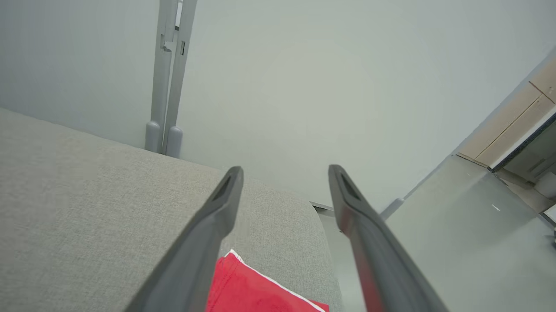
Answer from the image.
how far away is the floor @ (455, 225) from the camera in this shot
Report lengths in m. Around 1.600 m
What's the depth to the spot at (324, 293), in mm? Around 328 mm
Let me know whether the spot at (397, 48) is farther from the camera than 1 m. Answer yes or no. No
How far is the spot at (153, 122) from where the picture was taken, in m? Around 0.665 m
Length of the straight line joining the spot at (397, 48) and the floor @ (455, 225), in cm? Around 166.9 cm
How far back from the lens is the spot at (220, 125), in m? Around 0.696 m
